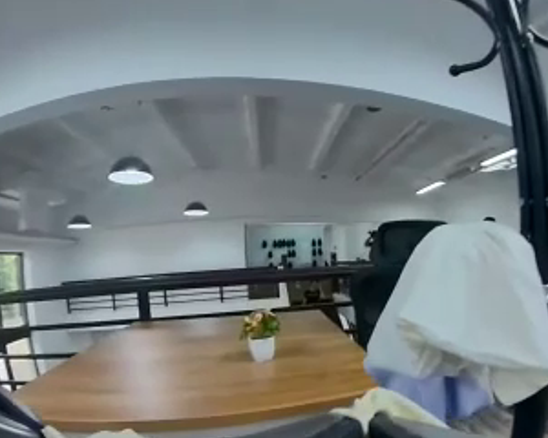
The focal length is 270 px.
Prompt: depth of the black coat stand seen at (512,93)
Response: 281 mm.

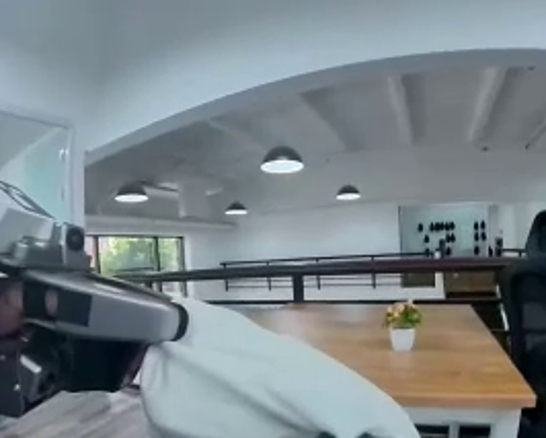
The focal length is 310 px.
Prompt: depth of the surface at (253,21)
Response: 2106 mm.

